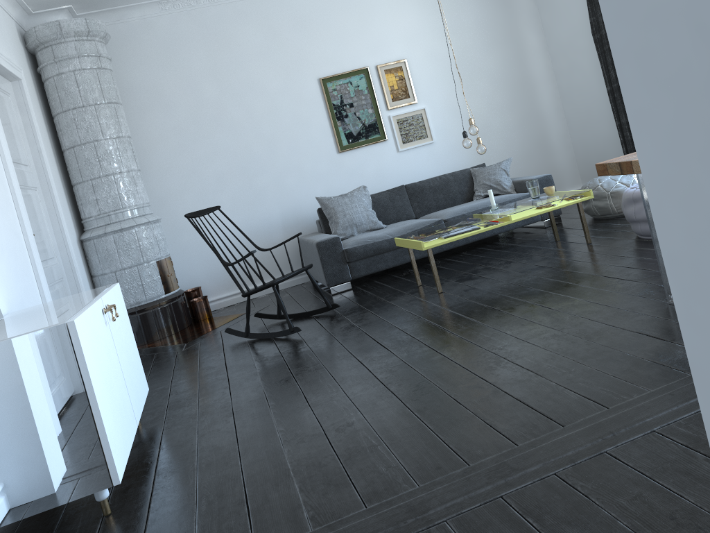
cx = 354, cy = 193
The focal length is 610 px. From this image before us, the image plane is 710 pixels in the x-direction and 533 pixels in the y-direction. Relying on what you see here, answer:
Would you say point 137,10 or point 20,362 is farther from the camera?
point 137,10

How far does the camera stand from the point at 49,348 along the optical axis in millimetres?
2143

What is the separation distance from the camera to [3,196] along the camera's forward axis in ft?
11.9

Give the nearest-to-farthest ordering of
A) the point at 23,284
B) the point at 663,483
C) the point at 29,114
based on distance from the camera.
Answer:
the point at 663,483, the point at 23,284, the point at 29,114

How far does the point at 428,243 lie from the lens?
431cm

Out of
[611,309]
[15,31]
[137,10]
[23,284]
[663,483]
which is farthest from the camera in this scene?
[137,10]

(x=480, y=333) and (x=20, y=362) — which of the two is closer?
(x=20, y=362)

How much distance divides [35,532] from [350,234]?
12.4 ft

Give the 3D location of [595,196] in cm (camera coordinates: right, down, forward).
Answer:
(212, 2, 538)

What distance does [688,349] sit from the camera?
0.46m

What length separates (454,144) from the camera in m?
6.81

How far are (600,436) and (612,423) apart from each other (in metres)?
0.08

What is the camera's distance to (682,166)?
41 centimetres

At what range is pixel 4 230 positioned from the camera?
137 inches

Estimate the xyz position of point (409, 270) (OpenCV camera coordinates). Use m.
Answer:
(0.49, 0.69, 5.49)

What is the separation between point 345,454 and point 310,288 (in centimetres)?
372

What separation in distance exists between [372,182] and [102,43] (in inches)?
117

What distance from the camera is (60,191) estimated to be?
17.1 ft

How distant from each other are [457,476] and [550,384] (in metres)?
0.66

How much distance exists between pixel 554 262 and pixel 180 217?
362cm

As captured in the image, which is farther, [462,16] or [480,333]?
[462,16]

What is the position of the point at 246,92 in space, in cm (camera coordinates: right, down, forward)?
(-112, -104, 627)

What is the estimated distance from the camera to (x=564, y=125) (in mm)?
7156
